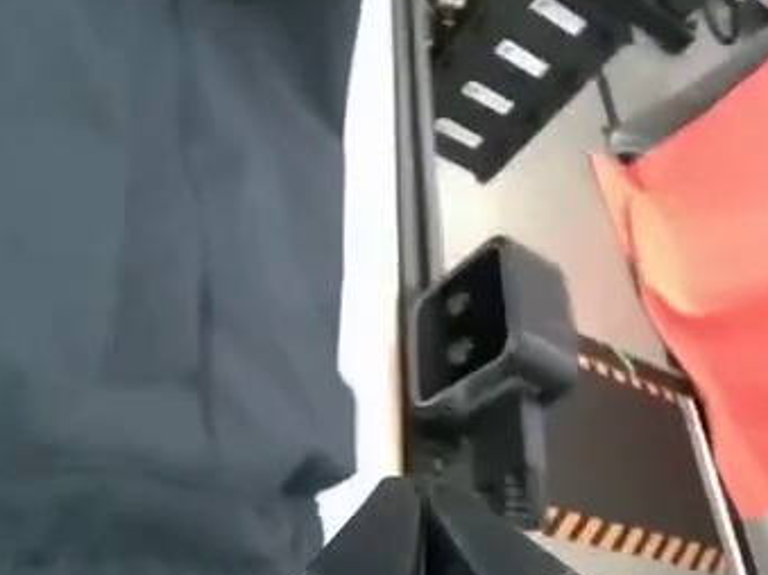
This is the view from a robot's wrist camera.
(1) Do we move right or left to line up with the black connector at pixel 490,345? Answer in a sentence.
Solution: Compared with the jaws, the black connector at pixel 490,345 is off to the right.
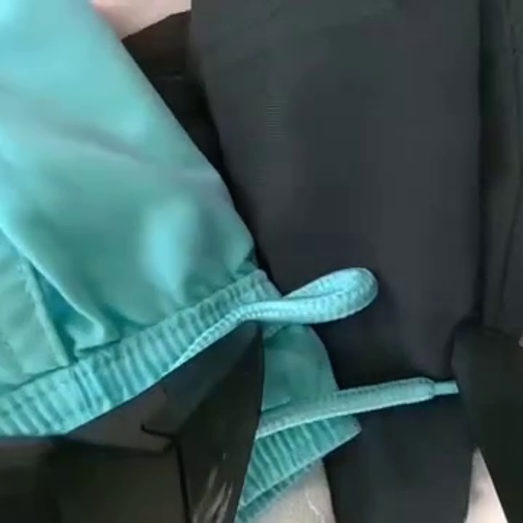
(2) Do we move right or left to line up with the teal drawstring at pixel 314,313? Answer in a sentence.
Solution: Compared with the jaws, the teal drawstring at pixel 314,313 is off to the left.
